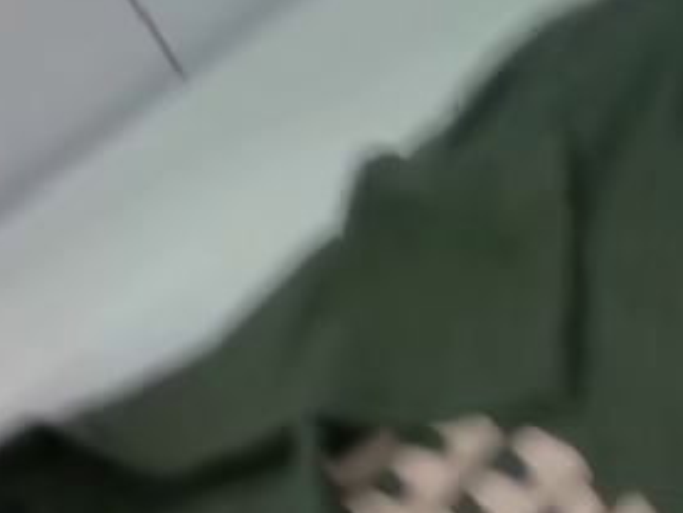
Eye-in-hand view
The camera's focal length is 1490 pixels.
**Question:** How far off is point (422,82) from whoever took this picture in cm?
**Answer:** 79.9

**Question:** what depth is point (662,156) at
(in cm)
**Answer:** 58.5

**Question:** Guess how far point (220,161) is from the lens. (in cm)
**Answer:** 85.4

**Question:** Camera-to-point (302,238) range in cm?
**Answer:** 71.8

**Question:** Which lies at a shorter distance from the camera: point (297,119) or point (178,381)?
**Answer:** point (178,381)

